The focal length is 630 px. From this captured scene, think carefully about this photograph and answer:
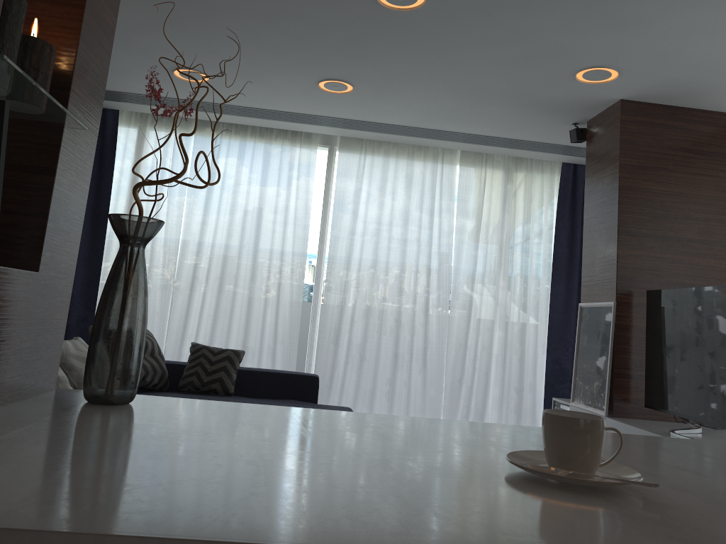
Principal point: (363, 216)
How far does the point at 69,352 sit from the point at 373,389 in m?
2.71

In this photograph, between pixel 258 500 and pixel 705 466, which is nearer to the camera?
pixel 258 500

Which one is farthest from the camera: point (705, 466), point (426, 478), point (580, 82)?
point (580, 82)

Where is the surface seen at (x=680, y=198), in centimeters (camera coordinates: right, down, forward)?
(208, -11, 409)

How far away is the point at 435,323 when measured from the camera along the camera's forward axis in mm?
5500

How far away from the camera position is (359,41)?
367 centimetres

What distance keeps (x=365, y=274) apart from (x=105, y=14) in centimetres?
440

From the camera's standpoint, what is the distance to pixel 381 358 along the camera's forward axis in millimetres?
5404

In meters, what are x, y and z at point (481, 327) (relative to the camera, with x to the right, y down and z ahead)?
(1.06, 0.99, 5.56)

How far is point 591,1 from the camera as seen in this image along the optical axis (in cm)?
300

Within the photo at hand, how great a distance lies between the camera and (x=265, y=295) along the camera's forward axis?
5.42 meters

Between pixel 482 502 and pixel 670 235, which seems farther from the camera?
pixel 670 235

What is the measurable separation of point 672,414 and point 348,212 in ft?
9.98

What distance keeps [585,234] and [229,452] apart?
406 centimetres

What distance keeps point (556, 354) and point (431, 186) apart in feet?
6.08

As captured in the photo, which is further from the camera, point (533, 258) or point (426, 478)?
point (533, 258)

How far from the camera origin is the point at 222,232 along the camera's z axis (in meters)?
5.52

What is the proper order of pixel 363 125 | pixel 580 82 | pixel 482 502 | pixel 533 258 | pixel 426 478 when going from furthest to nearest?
pixel 533 258, pixel 363 125, pixel 580 82, pixel 426 478, pixel 482 502

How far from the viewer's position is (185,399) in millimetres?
1260

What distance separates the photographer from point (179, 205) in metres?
5.47

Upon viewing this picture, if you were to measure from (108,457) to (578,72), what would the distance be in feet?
11.9

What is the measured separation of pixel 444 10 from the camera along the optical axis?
3.22 metres

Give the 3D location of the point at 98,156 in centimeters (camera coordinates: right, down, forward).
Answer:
(-229, -52, 544)
